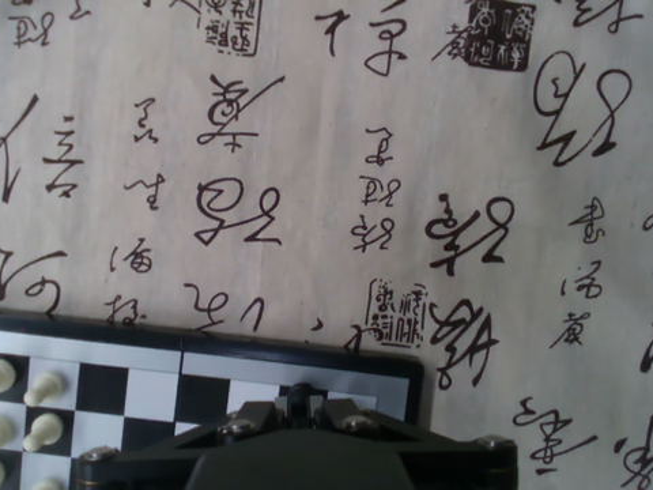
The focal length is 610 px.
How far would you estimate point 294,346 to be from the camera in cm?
28.6

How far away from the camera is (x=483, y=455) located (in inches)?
4.74

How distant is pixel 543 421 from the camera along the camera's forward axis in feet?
0.977

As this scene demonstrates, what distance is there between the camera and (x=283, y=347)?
11.15 inches

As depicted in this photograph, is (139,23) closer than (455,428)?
Yes

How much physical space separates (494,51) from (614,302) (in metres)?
0.129

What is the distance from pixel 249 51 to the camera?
279 millimetres

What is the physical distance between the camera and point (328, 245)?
28.8 cm

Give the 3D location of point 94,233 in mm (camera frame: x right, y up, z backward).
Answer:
(-109, 5, -285)

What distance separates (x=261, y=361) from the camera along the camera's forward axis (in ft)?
0.916

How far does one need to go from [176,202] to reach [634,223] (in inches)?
8.40

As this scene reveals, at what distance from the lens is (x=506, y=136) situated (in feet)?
0.934

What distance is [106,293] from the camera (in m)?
0.288

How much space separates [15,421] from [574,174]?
28.0 centimetres

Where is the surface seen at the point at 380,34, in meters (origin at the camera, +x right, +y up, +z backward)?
(0.024, 0.096, -0.280)

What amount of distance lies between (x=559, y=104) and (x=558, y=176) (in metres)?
0.033

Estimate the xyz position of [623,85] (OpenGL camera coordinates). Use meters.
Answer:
(0.134, 0.072, -0.283)

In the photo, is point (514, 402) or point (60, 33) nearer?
point (60, 33)

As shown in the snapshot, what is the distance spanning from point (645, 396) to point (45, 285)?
288 millimetres

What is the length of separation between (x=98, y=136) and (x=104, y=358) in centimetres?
10.2
